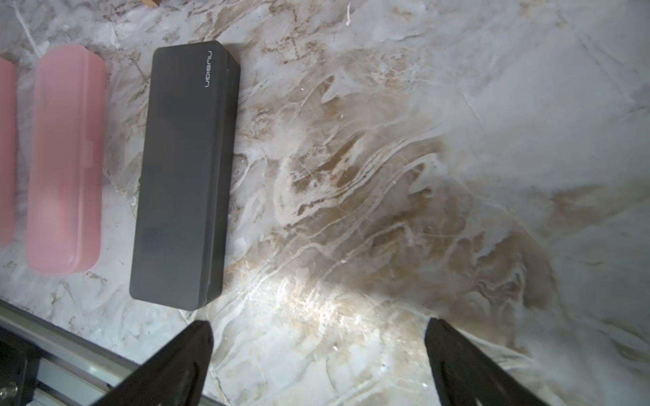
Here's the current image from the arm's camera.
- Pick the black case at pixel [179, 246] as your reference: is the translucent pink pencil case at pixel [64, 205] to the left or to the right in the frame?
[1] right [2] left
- 2
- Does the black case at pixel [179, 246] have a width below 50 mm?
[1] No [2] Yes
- 1
